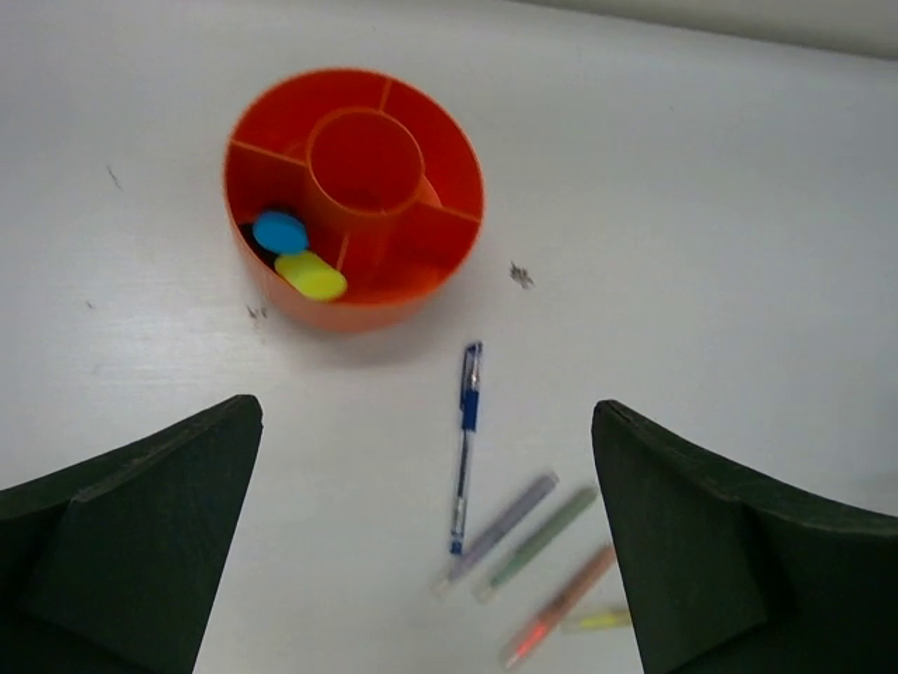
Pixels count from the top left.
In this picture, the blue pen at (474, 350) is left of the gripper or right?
Right

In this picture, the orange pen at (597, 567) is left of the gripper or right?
Right

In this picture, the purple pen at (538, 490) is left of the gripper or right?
Right

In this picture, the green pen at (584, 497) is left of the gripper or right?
Right

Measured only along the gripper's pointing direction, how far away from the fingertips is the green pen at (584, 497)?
88 mm

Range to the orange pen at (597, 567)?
395 mm

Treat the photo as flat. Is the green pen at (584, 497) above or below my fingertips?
Below

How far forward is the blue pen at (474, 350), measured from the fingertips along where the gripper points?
174 mm

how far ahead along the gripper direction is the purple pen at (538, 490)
88 mm

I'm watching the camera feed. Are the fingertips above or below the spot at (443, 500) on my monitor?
Above

